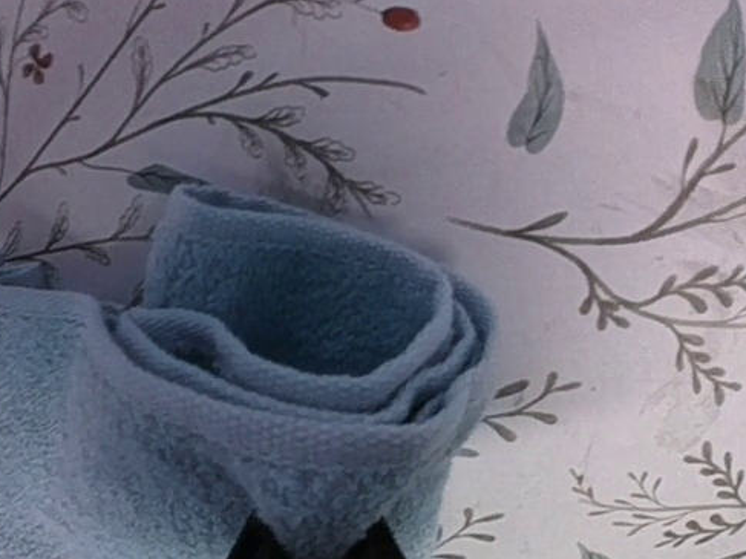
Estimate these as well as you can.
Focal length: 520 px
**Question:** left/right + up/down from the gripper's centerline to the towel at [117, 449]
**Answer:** 4.5 centimetres to the left, 0.2 centimetres up

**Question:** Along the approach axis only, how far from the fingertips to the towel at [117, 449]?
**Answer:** About 1.6 centimetres

